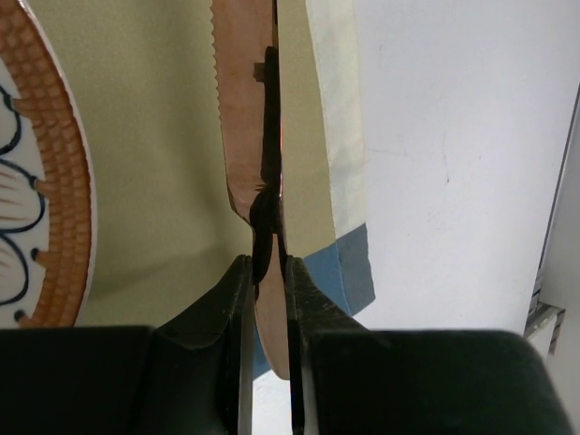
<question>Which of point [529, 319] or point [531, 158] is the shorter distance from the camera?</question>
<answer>point [531, 158]</answer>
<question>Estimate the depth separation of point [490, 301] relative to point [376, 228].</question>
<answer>14 centimeters</answer>
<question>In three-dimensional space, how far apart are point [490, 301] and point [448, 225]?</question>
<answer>15 centimeters</answer>
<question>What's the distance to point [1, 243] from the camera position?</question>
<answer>11 centimeters</answer>
